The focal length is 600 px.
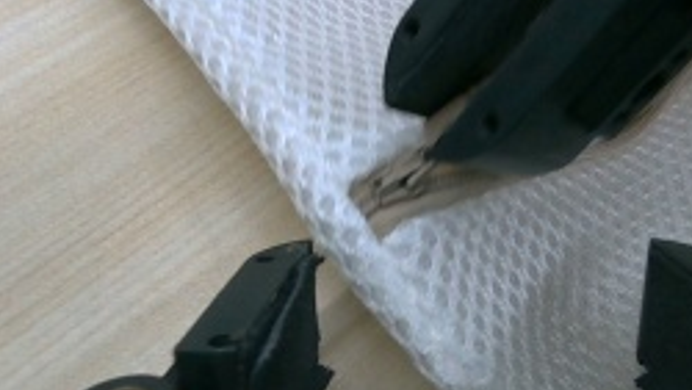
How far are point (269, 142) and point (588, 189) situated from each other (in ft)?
0.23

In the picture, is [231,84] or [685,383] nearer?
[685,383]

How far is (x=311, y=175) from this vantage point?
12.3cm

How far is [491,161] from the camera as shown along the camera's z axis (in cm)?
9.0

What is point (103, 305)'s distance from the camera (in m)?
0.12

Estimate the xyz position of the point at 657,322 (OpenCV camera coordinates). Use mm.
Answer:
(47, 19, 83)

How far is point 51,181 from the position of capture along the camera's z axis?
0.428 feet

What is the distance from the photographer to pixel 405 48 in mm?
100

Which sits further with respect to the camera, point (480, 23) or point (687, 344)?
point (480, 23)

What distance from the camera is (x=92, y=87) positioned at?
141mm

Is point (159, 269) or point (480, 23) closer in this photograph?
point (480, 23)

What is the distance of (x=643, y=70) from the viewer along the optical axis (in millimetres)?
80

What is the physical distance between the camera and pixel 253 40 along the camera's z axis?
0.472 feet

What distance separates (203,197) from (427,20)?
0.200 feet

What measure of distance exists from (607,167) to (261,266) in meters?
0.09

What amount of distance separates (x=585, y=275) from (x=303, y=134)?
2.55 inches

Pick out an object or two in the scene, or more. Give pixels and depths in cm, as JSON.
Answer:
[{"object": "zipper", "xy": [399, 186], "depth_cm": 11.2}]

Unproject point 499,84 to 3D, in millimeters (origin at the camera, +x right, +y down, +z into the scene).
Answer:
(22, -16, 87)
